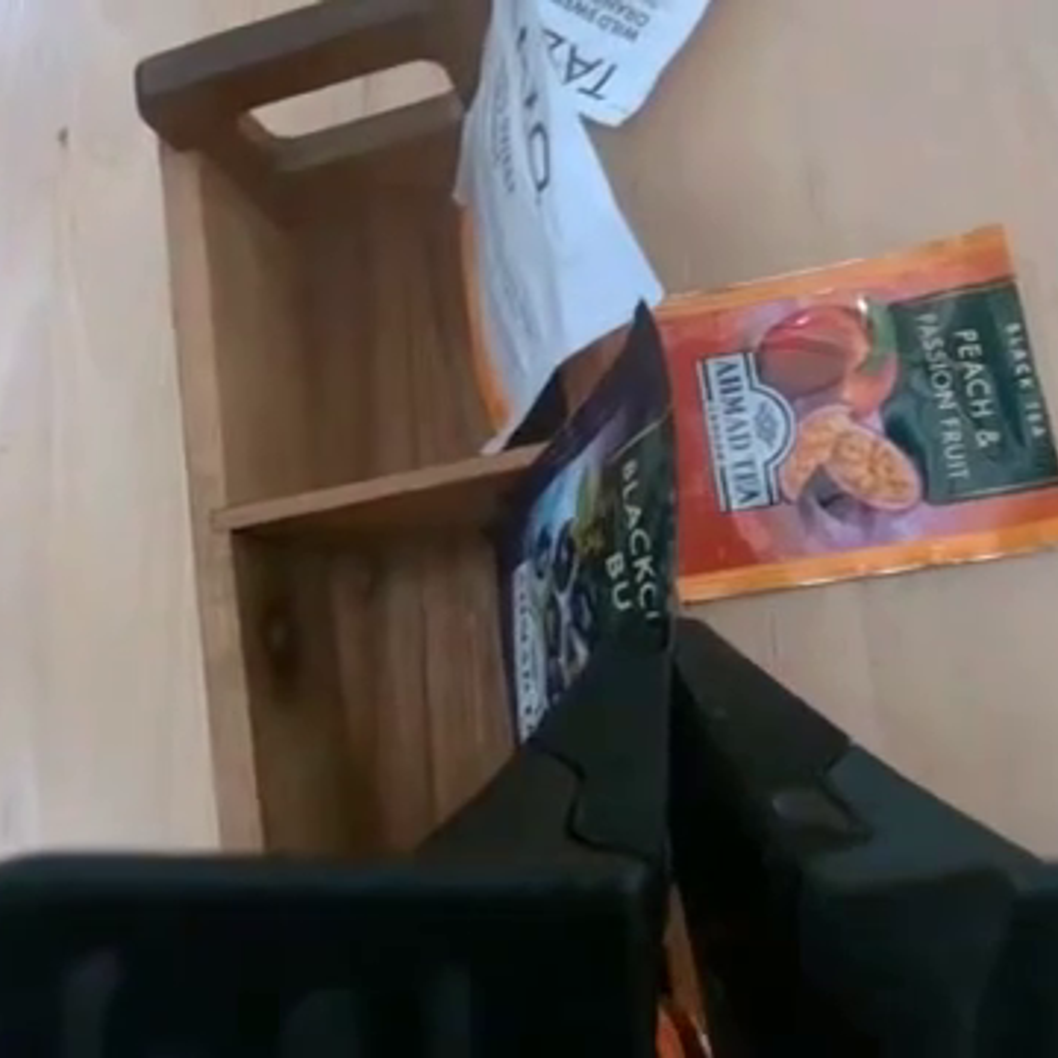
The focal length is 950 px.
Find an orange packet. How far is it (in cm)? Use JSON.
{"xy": [871, 415], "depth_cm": 19.0}
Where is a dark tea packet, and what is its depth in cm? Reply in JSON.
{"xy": [589, 574], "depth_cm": 13.2}
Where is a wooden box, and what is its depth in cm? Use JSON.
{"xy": [283, 530], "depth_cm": 17.2}
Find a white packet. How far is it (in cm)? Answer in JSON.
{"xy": [548, 207], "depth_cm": 13.6}
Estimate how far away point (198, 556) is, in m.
0.168
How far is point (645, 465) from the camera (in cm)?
12.0
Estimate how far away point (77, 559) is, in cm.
22.8
